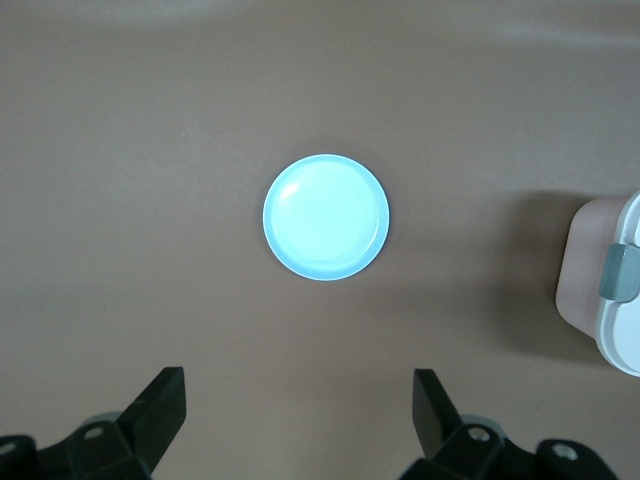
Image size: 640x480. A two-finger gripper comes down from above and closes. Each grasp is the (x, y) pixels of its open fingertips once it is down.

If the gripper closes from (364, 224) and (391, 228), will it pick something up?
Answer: Yes

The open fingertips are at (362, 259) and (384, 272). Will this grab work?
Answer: No

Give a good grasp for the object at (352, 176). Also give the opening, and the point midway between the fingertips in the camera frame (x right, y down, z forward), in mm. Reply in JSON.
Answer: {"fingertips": [[314, 146], [319, 187]], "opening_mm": 61, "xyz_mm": [-10, -115, 579]}

